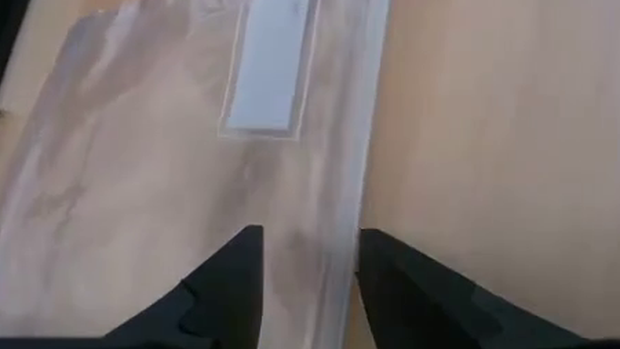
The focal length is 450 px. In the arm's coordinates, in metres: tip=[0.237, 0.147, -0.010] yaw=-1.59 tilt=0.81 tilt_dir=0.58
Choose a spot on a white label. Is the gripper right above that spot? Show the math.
White label: at (265, 88)
Going straight down, the gripper lands at: (317, 249)
Gap right in the image ~ -0.014 m
Gap up in the image ~ 0.046 m
Image right, in the arm's axes = (cos(yaw), sin(yaw)) = (cos(-1.59), sin(-1.59)) = (-0.019, -1.000)
Image up, in the arm's axes = (-sin(yaw), cos(yaw)) = (1.000, -0.019)
Move = gap right * image right + gap up * image up = -0.014 * (-0.019, -1.000) + 0.046 * (1.000, -0.019) = (0.046, 0.013) m
Goal = tip + move = (0.237, 0.147) + (0.046, 0.013) = (0.283, 0.160) m
Distance to move = sqrt(0.046**2 + 0.013**2) = 0.048 m
Lined up (within 0.02 m)? 0.048 >= 0.02, so no
